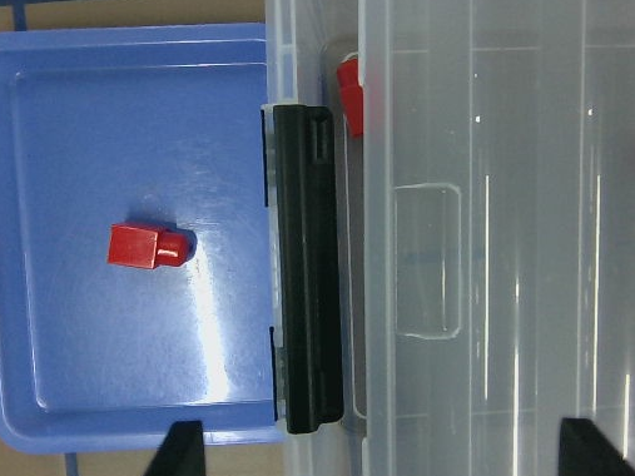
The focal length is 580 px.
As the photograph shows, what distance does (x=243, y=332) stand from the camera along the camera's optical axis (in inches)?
19.33

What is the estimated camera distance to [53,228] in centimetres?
48.5

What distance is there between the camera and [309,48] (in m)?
0.323

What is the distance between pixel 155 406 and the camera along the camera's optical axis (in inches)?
19.67

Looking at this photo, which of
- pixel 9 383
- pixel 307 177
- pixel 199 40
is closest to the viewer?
pixel 307 177

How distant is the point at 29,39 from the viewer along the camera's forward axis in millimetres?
447

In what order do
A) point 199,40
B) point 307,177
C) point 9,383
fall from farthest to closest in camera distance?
point 9,383
point 199,40
point 307,177

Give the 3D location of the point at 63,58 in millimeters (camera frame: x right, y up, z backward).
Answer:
(-200, 142, -459)

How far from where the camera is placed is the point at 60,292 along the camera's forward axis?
490 mm

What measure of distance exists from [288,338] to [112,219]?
0.239m

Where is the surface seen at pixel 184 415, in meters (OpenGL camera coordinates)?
(-0.110, -0.147, -0.493)

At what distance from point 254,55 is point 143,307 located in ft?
0.742

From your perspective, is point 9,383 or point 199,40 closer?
point 199,40

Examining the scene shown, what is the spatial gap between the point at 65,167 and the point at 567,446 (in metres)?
0.445

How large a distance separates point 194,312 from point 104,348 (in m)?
0.081

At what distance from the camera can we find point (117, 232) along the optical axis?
45.6 centimetres

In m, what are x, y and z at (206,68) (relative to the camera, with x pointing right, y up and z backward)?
(-0.090, 0.138, -0.469)

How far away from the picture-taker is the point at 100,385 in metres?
0.498

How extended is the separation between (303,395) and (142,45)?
296 millimetres

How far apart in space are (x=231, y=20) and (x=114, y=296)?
0.246m

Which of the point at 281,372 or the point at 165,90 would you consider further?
the point at 165,90

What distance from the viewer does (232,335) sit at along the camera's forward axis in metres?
0.492

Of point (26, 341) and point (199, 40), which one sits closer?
point (199, 40)
